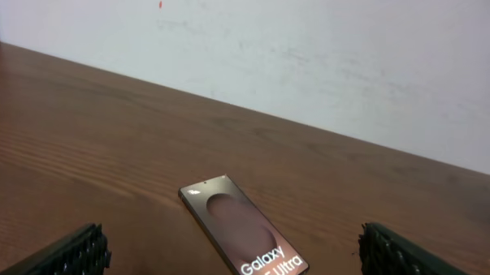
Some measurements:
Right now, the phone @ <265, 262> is 0.201 meters from the gripper tips.
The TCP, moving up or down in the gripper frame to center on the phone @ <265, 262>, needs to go 0.156 meters down.
